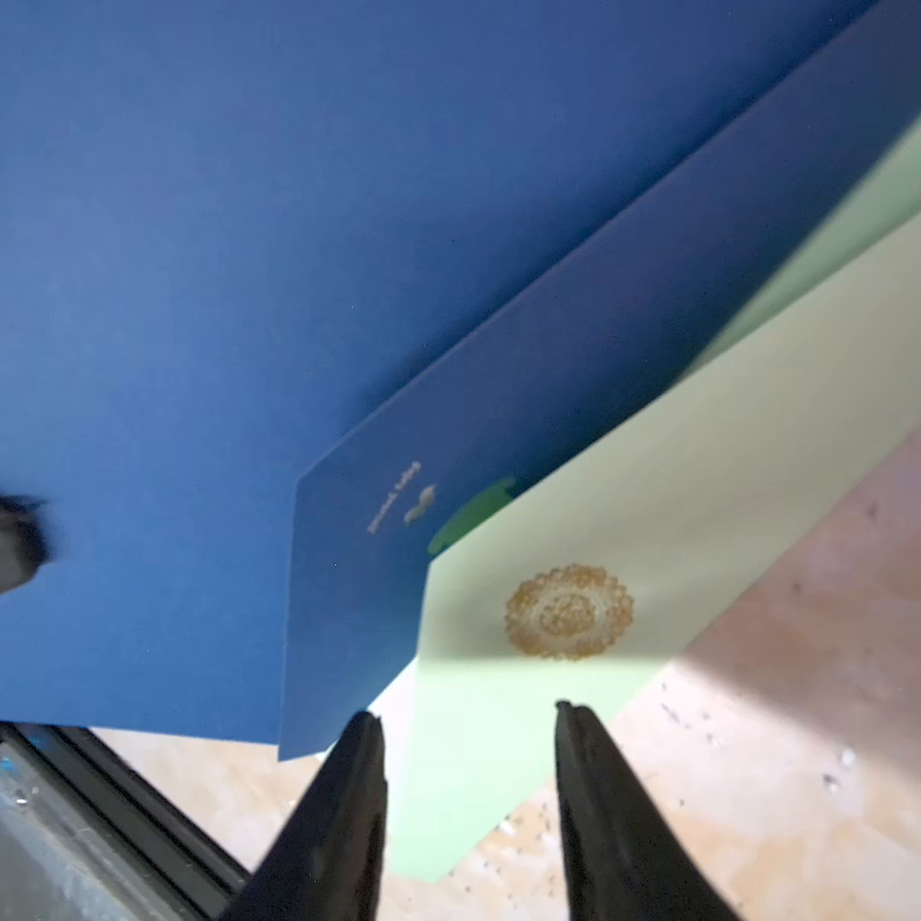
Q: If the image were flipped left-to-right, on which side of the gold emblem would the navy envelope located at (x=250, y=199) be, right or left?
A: right
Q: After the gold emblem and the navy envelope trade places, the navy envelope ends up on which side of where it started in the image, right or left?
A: right
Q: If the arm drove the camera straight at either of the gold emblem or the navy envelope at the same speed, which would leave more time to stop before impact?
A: the gold emblem
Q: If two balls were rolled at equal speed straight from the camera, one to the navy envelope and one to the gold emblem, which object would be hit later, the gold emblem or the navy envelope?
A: the gold emblem
